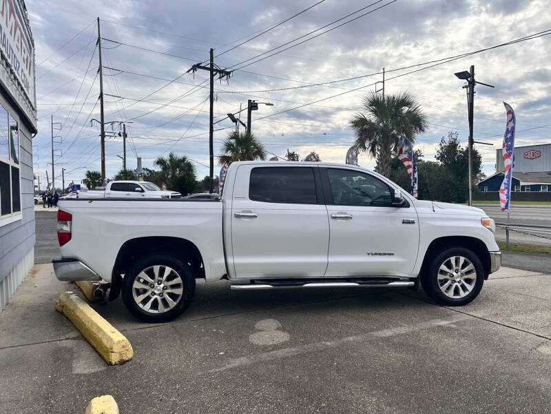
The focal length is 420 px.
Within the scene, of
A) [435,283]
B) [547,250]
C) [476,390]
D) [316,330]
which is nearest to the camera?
[476,390]

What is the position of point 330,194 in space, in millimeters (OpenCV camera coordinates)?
(725, -167, 5531)

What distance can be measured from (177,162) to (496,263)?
36692 millimetres

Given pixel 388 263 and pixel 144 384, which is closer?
pixel 144 384

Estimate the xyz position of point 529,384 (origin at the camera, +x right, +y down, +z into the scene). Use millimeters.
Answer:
(2102, 1469, 3504)

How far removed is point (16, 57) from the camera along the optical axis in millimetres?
6734

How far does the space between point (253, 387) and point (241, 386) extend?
10 cm

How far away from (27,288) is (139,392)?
4735mm

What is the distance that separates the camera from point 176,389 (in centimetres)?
344

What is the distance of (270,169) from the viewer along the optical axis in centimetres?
558

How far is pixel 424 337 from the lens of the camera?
183 inches

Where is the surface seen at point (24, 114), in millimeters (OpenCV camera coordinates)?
(-4460, -1634, 7516)

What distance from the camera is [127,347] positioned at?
155 inches

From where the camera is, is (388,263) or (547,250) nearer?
(388,263)

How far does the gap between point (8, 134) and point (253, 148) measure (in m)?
19.0

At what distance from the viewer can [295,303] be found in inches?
236

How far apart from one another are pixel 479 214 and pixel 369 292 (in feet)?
6.52

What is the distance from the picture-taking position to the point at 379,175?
18.7ft

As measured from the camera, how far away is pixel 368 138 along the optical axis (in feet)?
68.1

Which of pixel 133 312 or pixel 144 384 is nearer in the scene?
pixel 144 384

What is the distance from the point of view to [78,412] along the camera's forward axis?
3.08m

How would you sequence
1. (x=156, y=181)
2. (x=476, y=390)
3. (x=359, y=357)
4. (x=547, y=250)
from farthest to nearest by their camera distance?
1. (x=156, y=181)
2. (x=547, y=250)
3. (x=359, y=357)
4. (x=476, y=390)

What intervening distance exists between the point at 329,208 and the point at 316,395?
2586 millimetres
